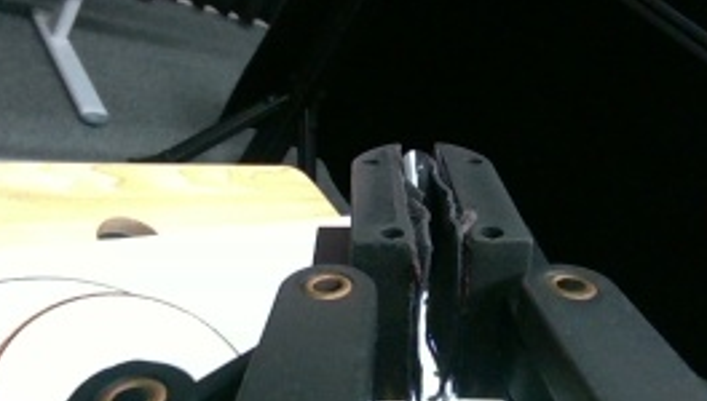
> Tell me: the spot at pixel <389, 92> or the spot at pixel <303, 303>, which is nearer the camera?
spot at pixel <303, 303>
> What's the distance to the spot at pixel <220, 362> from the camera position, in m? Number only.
0.279
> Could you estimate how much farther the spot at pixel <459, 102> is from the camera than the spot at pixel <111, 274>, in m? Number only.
0.900
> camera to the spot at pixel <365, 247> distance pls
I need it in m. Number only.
0.080
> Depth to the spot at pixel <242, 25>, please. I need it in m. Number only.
2.562
